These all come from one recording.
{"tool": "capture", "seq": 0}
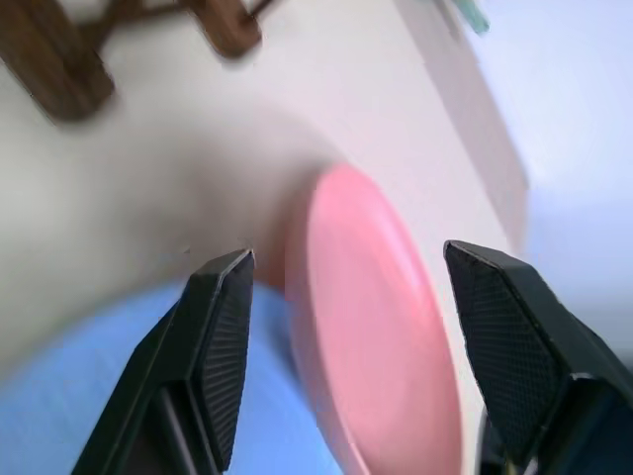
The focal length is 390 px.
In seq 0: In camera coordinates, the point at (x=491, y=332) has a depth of 7.7 cm.
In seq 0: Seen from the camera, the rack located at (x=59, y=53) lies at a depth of 14.1 cm.
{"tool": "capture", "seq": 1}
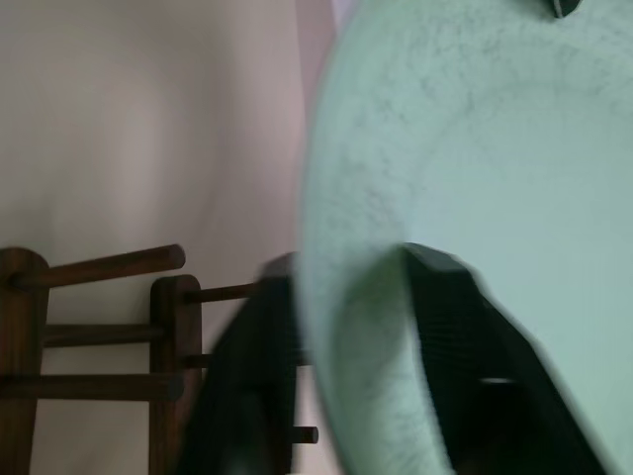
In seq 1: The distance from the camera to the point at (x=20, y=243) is 14.4 cm.
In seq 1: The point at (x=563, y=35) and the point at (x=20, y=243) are 20.0 cm apart.
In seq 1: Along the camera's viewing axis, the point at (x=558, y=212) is 11.8 cm out.
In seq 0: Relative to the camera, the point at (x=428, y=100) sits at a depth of 45.7 cm.
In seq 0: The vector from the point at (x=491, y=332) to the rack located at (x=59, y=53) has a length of 16.7 cm.
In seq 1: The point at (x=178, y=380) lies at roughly 11.9 cm from the camera.
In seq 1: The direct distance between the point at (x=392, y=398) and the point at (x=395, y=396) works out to 0.1 cm.
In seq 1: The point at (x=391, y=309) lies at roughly 9.4 cm from the camera.
